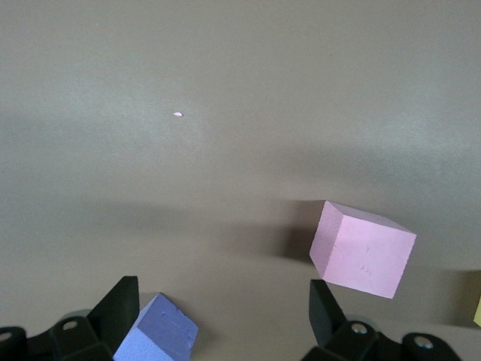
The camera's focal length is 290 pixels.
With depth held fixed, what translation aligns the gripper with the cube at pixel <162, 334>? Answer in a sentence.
Correction is 2.5 in left and 3.4 in down.

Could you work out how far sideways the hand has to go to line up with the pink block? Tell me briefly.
Just about 4.2 in right.

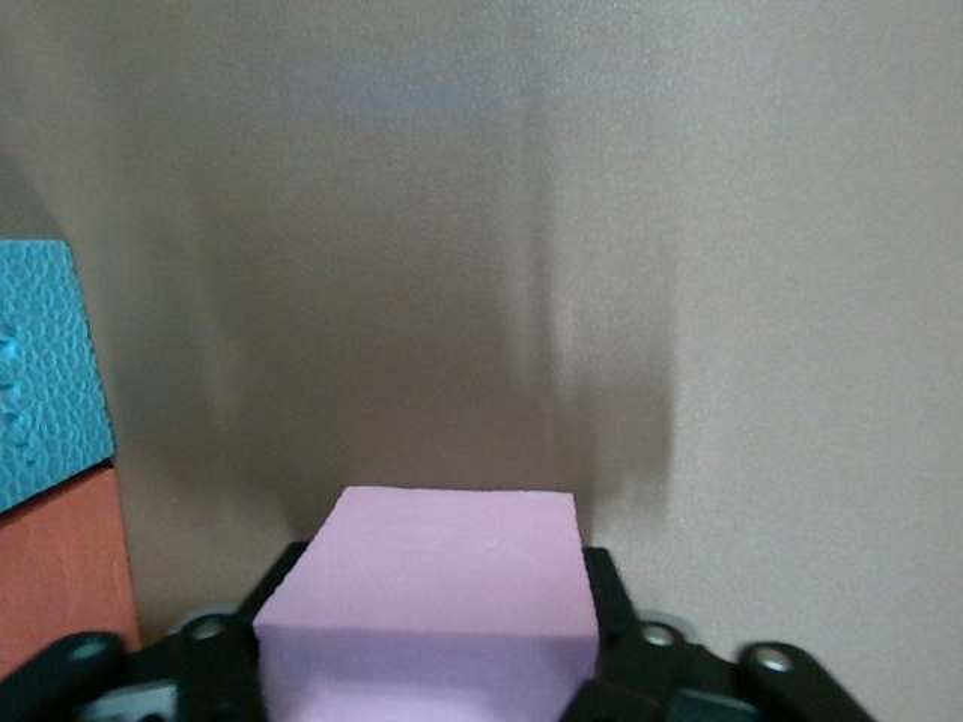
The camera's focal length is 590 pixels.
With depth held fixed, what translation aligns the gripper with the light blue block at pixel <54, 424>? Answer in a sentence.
Correction is 3.7 in left and 2.0 in up.

